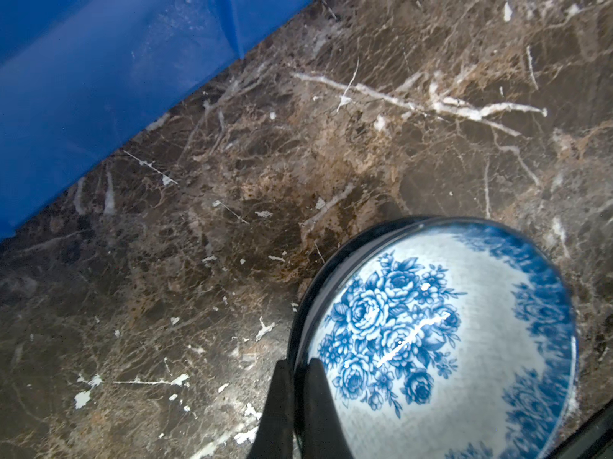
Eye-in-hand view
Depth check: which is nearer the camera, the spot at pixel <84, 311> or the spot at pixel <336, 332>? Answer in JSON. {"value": "spot at pixel <336, 332>"}
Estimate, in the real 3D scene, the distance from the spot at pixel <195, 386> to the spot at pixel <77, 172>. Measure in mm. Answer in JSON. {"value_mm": 134}
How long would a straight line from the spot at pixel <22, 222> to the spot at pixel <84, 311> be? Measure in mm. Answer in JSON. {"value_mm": 57}
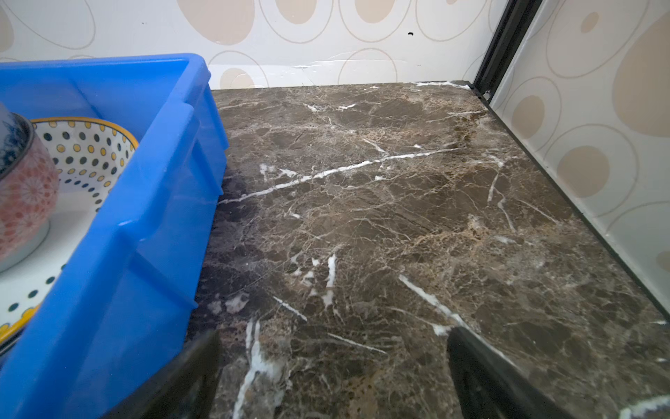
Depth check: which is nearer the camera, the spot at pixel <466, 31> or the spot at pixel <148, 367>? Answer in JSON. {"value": "spot at pixel <148, 367>"}
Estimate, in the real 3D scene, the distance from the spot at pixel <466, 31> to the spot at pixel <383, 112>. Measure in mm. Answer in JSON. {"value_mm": 202}
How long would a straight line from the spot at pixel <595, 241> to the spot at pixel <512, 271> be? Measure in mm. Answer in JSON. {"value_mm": 87}
